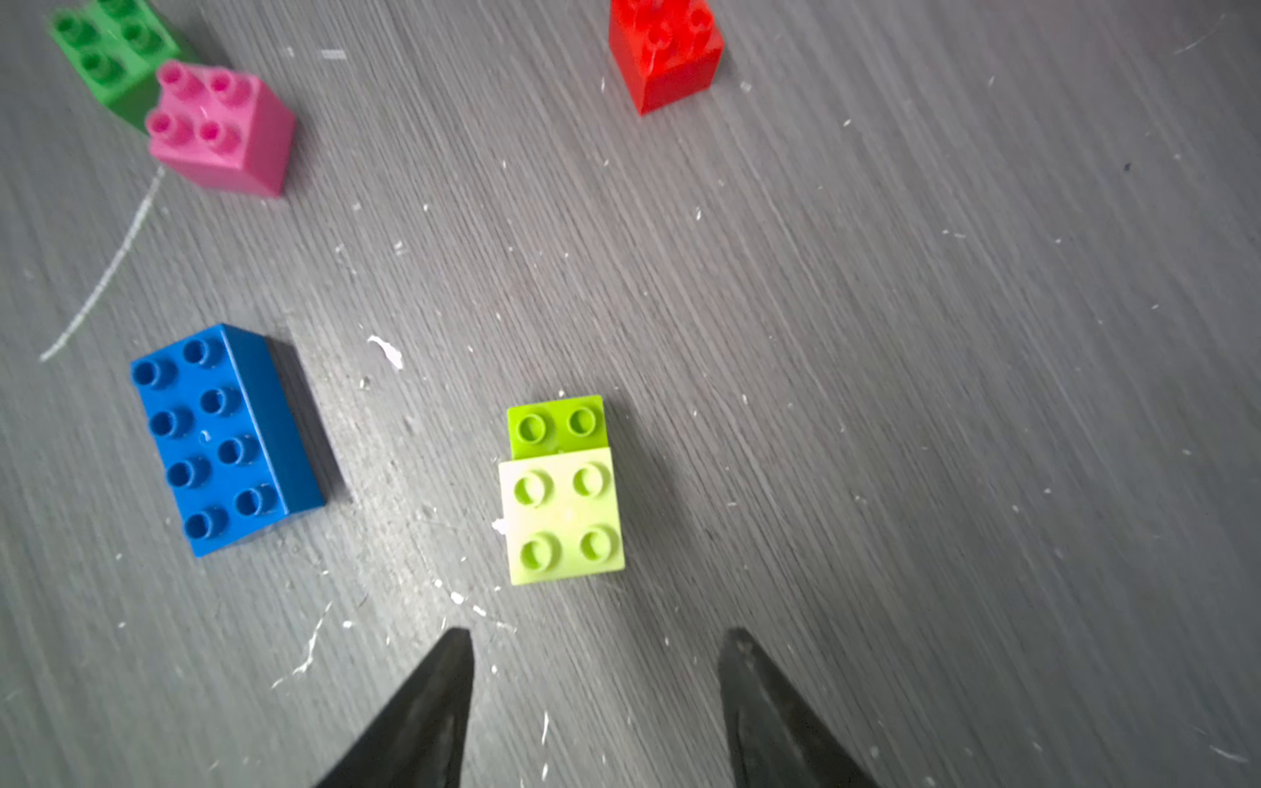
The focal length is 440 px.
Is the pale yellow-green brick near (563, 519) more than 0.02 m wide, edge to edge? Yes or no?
yes
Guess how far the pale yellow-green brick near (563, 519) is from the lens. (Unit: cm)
Its depth is about 12.1 cm.
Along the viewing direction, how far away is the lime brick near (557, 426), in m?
Maybe 0.141 m.
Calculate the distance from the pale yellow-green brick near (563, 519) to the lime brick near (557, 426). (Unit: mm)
Best guess: 30 mm.
